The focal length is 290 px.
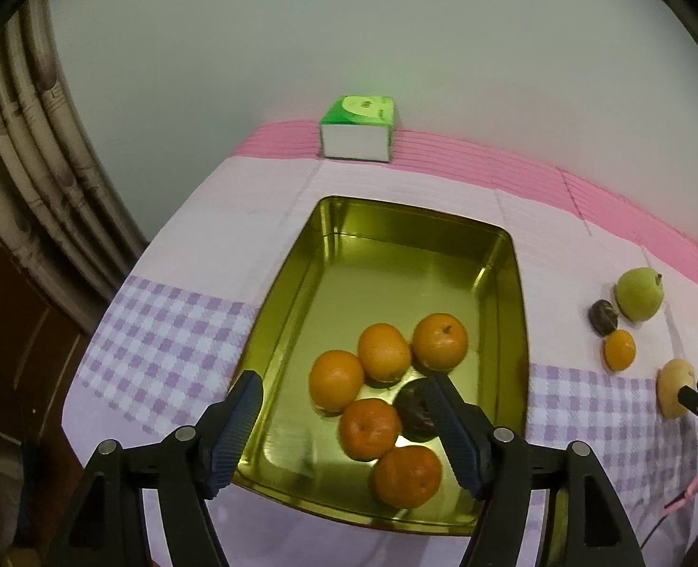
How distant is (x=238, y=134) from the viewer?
522 mm

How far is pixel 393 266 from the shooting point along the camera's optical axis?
10.32 inches

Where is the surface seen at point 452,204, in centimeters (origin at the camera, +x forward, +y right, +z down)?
(32.2, 12.3, -9.4)

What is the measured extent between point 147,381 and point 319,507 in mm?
176

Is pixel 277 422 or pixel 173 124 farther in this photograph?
pixel 173 124

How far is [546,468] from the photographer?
5.6 centimetres

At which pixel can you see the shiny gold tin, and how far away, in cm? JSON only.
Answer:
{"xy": [389, 262], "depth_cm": 26.5}

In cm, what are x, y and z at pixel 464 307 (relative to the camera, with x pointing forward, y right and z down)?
(23.5, 10.0, 2.0)

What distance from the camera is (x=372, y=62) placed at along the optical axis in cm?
36.5

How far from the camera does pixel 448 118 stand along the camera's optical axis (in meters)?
0.410

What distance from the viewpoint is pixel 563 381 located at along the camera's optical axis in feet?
0.615

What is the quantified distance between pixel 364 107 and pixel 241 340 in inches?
13.80

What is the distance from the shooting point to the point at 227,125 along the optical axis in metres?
0.506

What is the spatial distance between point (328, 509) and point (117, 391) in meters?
0.208

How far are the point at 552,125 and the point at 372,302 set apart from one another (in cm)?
44.9

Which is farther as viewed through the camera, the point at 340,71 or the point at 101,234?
the point at 101,234

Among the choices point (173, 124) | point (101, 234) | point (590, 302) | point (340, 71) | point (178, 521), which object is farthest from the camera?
point (101, 234)

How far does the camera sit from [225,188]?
0.353 m
